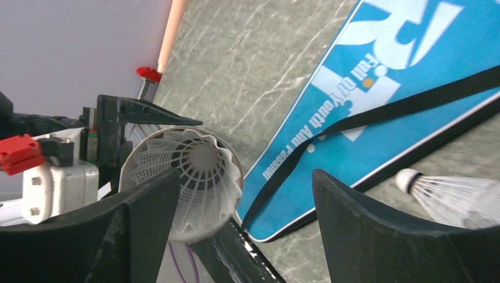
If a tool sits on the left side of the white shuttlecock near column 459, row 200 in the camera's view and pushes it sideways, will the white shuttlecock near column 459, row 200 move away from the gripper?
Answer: Yes
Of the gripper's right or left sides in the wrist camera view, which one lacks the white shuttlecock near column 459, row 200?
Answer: Left
